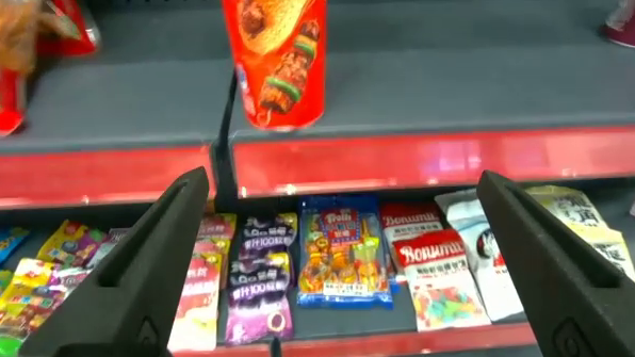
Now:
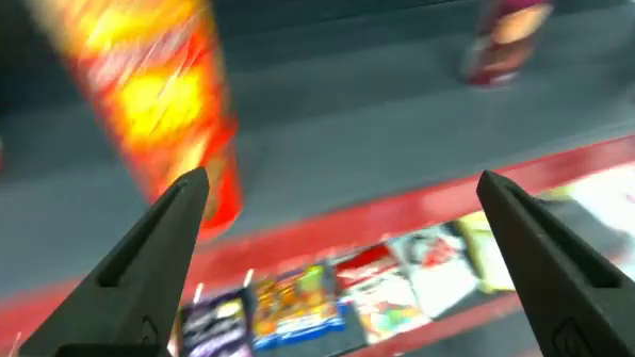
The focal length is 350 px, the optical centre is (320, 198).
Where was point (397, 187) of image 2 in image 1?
[505, 124]
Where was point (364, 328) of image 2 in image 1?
[417, 312]
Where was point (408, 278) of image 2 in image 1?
[474, 272]
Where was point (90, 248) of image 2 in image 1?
[163, 125]
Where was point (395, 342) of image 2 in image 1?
[445, 335]
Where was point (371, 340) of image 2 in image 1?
[419, 326]
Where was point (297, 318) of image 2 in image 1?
[346, 284]
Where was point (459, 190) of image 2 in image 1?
[583, 143]
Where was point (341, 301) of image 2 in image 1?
[395, 279]
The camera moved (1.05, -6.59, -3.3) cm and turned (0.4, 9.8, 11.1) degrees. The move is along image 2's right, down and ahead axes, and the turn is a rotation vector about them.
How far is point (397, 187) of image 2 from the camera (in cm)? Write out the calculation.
Match in image 1: (505, 124)
Lens distortion: small
With the camera's turn undone = (505, 124) rotated by (-0.4, -9.8, -11.1) degrees = (418, 105)
Parallax in y = 105 − 187 = -82 px
Pixels from centre = 105 − 198 = -93 px
Depth = (focal length × move down − pixels from centre × move ahead) / parallax = (350 × (-6.59) − (-93) × (-3.3)) / (-82) = (-2306.5 − 306.9) / (-82) = -2613.4 / (-82) = 31.9 cm
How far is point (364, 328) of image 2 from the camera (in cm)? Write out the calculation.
Match in image 1: (417, 312)
Lens distortion: small
With the camera's turn undone = (417, 312) rotated by (-0.4, -9.8, -11.1) degrees = (375, 296)
Parallax in y = 296 − 328 = -32 px
Pixels from centre = 296 − 198 = 98 px
Depth = (focal length × move down − pixels from centre × move ahead) / parallax = (350 × (-6.59) − 98 × (-3.3)) / (-32) = (-2306.5 − (-323.4)) / (-32) = -1983.1 / (-32) = 62.0 cm
